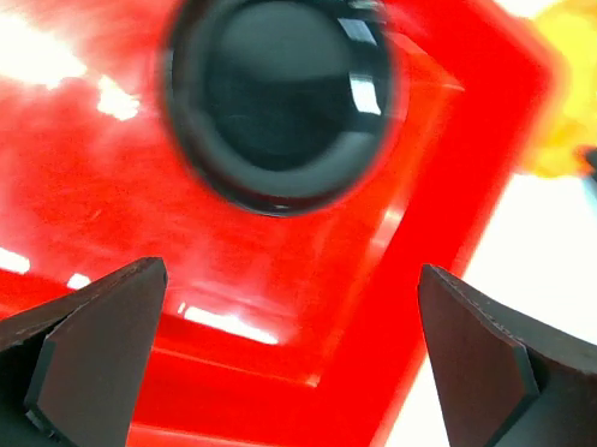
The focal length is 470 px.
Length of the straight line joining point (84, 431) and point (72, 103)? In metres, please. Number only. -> 0.195
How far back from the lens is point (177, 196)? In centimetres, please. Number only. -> 28.0
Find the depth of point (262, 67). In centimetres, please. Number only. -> 26.2
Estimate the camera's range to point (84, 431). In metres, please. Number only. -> 0.100
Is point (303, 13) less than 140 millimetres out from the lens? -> no
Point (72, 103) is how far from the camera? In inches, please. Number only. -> 9.7
